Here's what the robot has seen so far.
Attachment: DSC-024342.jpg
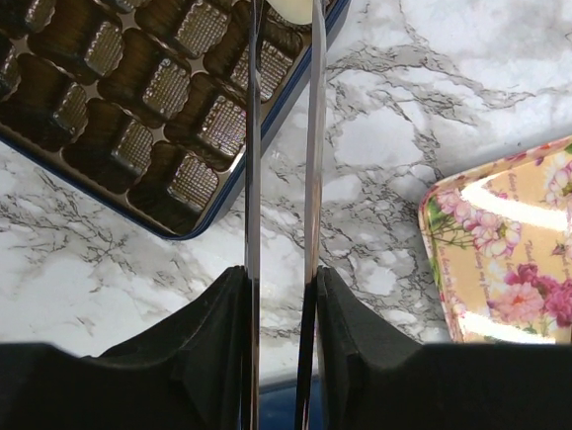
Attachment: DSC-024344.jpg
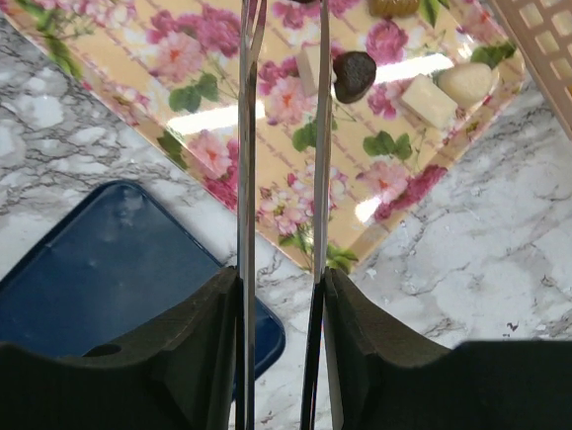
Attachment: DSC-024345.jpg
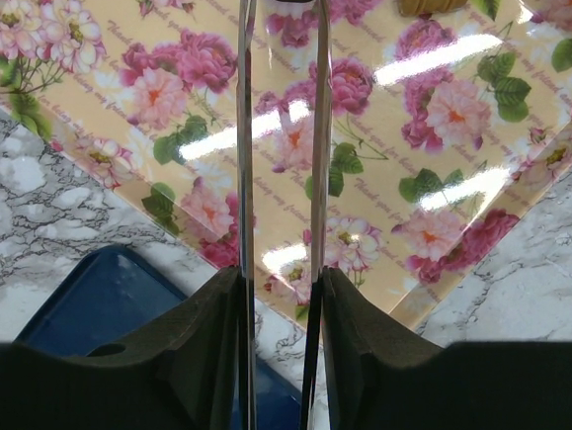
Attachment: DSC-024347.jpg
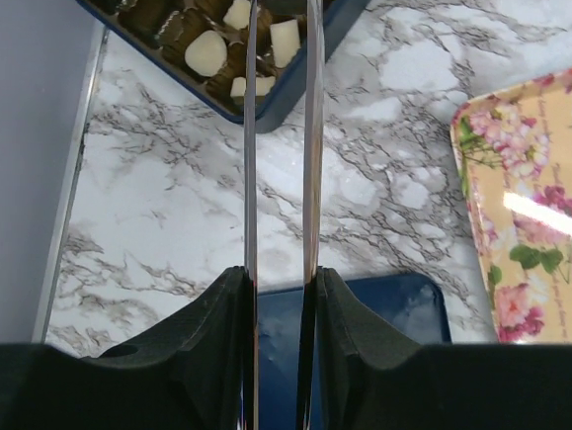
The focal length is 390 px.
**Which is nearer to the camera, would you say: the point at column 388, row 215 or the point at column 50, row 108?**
The point at column 388, row 215 is nearer.

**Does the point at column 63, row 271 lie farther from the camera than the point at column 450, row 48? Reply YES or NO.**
YES

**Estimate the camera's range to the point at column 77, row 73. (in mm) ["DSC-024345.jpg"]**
I'd say 219 mm.

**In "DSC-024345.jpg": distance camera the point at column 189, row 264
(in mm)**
The depth is 242 mm.

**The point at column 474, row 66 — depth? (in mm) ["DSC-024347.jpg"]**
That's 292 mm.

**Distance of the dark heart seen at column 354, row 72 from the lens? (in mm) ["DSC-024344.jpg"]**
Roughly 254 mm.

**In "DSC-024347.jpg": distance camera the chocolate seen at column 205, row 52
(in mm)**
Roughly 306 mm from the viewpoint.

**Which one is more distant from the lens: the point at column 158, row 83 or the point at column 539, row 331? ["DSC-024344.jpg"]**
The more distant is the point at column 539, row 331.

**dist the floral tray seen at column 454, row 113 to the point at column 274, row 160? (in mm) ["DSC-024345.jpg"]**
Estimated: 98 mm.

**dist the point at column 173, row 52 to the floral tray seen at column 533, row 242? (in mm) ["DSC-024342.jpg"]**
Straight line: 261 mm.

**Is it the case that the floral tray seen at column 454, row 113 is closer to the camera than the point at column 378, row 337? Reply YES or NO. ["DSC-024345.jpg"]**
NO

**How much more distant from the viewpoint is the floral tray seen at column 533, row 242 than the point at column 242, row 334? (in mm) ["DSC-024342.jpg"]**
The floral tray seen at column 533, row 242 is farther by 147 mm.

